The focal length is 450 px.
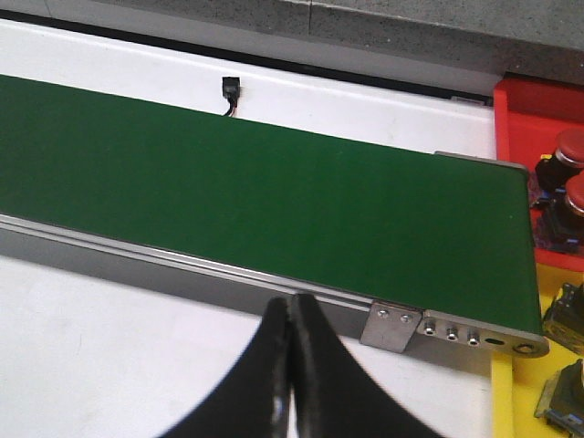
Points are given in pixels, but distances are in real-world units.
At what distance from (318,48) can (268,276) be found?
13.27 inches

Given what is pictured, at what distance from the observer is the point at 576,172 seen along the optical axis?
1.299 ft

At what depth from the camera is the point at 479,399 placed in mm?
330

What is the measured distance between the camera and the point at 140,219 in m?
0.336

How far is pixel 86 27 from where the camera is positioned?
61.1 centimetres

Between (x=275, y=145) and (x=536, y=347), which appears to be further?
(x=275, y=145)

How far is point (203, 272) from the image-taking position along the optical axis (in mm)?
324

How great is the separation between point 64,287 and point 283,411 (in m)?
0.363

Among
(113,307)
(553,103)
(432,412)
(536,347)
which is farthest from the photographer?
(553,103)

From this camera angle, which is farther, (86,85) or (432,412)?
(86,85)

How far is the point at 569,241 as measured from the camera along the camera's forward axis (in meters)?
0.377

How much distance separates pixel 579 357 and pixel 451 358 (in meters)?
0.101

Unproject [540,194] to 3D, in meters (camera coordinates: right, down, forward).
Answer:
(0.236, -0.013, 0.425)

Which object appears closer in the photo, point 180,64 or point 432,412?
point 432,412

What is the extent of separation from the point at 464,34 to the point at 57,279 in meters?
0.452

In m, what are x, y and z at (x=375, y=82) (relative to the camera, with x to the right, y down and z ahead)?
(0.107, -0.155, 0.558)

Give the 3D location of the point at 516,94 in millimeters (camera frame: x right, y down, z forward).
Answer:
(255, -128, 510)

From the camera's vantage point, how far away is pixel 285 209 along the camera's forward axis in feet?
1.131

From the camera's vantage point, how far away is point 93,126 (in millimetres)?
397

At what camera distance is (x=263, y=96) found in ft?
1.760

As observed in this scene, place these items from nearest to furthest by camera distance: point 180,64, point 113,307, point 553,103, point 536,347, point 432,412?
point 536,347, point 432,412, point 113,307, point 553,103, point 180,64

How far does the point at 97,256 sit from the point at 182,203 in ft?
0.258

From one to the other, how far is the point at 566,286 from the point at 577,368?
0.068 m
